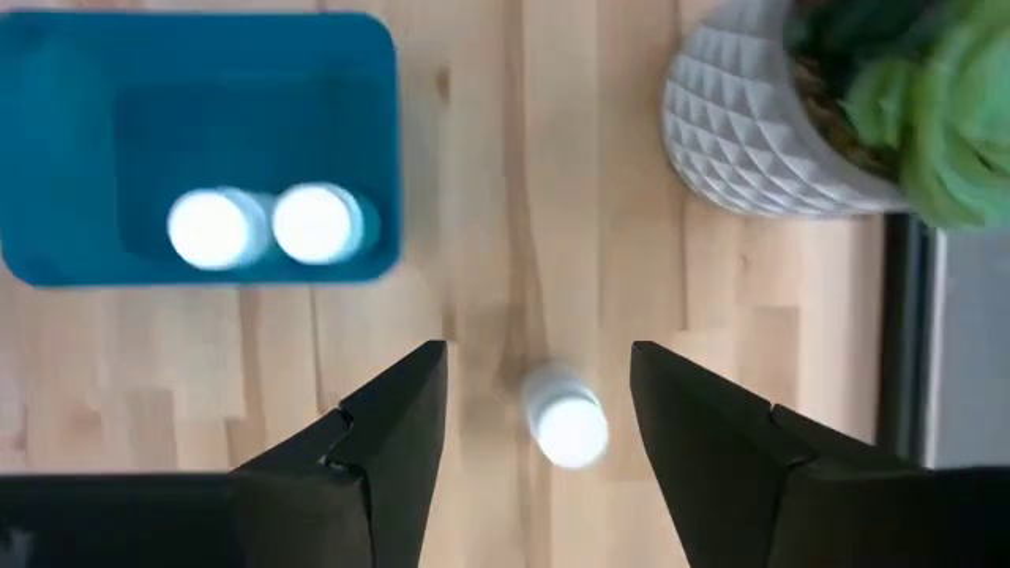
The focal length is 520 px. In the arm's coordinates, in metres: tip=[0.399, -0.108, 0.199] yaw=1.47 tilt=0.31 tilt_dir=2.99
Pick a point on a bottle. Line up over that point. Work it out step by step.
Bottle: at (567, 429)
Going straight down, the gripper lands at: (513, 296)
Offset right in the image ≈ 0.024 m
Offset up in the image ≈ -0.062 m
Image right, in the arm's axes = (cos(yaw), sin(yaw)) = (cos(1.47), sin(1.47)) = (0.101, 0.995)
Image up, in the arm's axes = (-sin(yaw), cos(yaw)) = (-0.995, 0.101)
Move = offset right × image right + offset up × image up = 0.024 × (0.101, 0.995) + (-0.062) × (-0.995, 0.101) = (0.064, 0.018) m
New position = tip + move = (0.399, -0.108) + (0.064, 0.018) = (0.463, -0.090) m
Length of the move = √(0.064² + 0.018²) = 0.066 m
Already lined up (within 0.02 m)? 0.066 ≥ 0.02, so no
